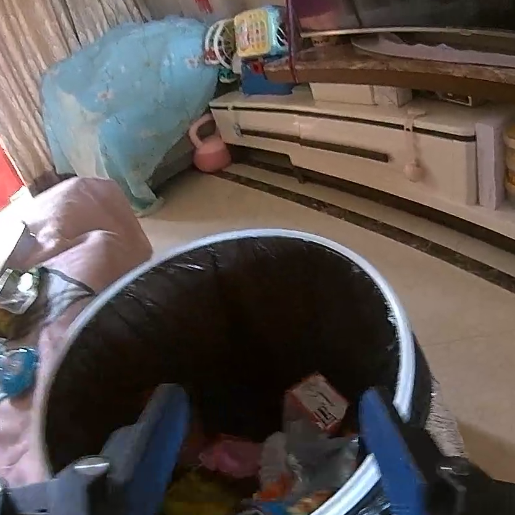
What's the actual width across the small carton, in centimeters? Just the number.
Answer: 4.6
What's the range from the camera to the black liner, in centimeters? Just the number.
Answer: 20.8
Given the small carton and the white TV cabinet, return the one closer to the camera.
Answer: small carton
